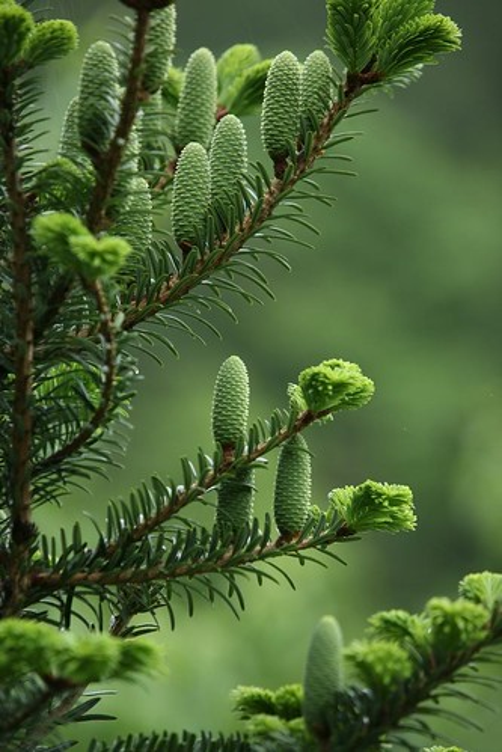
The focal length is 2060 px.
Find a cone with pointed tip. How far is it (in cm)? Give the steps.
Pixel: (323, 675)
Edge pixels: (315, 736), (330, 617)
Size in pixels = √((330 − 315)² + (736 − 617)²) = 120 px
Real size ≈ 6.8 cm
Depth = focal length × real size ÷ size in pixels = 2060 × 6.8 ÷ 120 = 116.7 cm
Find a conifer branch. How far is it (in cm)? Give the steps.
Pixel: (249, 222)
Edge pixels: (131, 327), (364, 74)
Size in pixels = √((364 − 131)² + (327 − 74)²) = 344 px
Real size ≈ 23.1 cm
Depth = focal length × real size ÷ size in pixels = 2060 × 23.1 ÷ 344 = 138.3 cm
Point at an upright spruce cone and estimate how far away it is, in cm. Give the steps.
Pixel: (98, 98)
Edge pixels: (94, 157), (101, 42)
Size in pixels = √((101 − 94)² + (157 − 42)²) = 115 px
Real size ≈ 6.9 cm
Depth = focal length × real size ÷ size in pixels = 2060 × 6.9 ÷ 115 = 123.6 cm
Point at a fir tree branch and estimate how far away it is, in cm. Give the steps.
Pixel: (195, 567)
Edge pixels: (35, 588), (355, 537)
Size in pixels = √((355 − 35)² + (588 − 537)²) = 324 px
Real size ≈ 21.2 cm
Depth = focal length × real size ÷ size in pixels = 2060 × 21.2 ÷ 324 = 134.8 cm
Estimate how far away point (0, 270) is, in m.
1.31
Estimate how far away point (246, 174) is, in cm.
141.0
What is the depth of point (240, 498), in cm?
139.5
